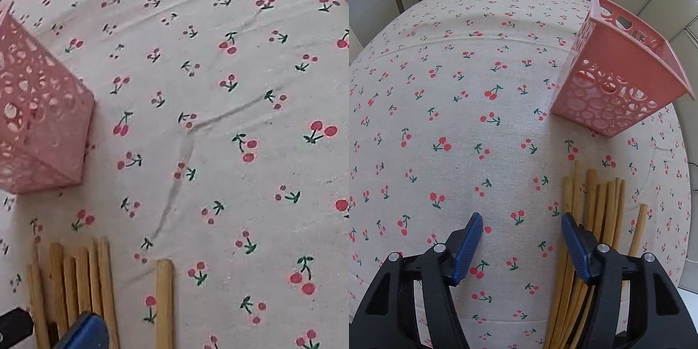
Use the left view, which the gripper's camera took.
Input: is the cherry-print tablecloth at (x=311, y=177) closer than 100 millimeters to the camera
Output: No.
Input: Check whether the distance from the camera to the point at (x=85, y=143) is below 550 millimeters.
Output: Yes.
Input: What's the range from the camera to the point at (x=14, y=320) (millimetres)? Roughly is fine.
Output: 218
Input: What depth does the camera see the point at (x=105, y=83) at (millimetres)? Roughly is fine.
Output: 287
